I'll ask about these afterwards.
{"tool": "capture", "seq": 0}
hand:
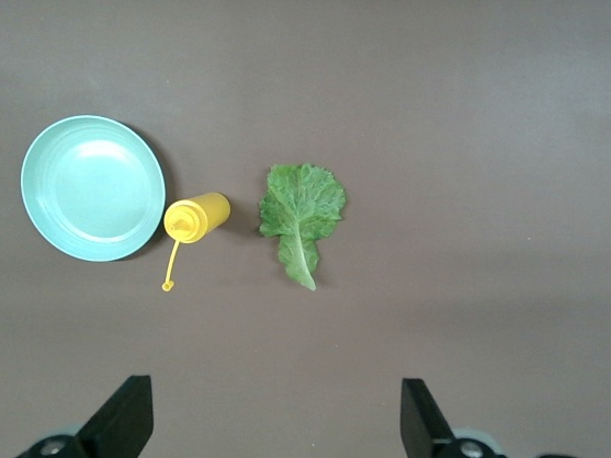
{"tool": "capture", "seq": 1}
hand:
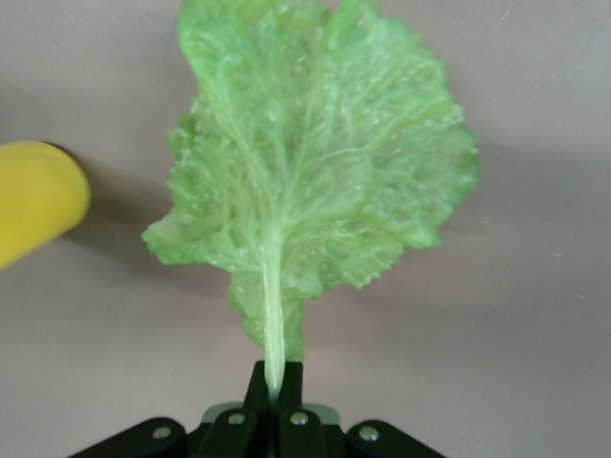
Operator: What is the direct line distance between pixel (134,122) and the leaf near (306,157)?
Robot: About 0.102 m.
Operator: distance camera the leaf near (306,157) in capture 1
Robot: About 0.145 m.
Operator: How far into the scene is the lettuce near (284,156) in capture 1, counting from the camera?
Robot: About 0.143 m.
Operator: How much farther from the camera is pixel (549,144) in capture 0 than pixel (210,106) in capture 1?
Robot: 0.429 m.
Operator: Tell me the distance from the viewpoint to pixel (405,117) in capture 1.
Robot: About 0.146 m.
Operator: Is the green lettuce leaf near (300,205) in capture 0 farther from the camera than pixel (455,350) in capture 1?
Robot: Yes.
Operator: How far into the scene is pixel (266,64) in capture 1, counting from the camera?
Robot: About 0.137 m.
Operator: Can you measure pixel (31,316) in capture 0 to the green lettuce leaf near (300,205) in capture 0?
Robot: About 0.444 m.
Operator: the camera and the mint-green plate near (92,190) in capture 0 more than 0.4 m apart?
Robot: Yes.
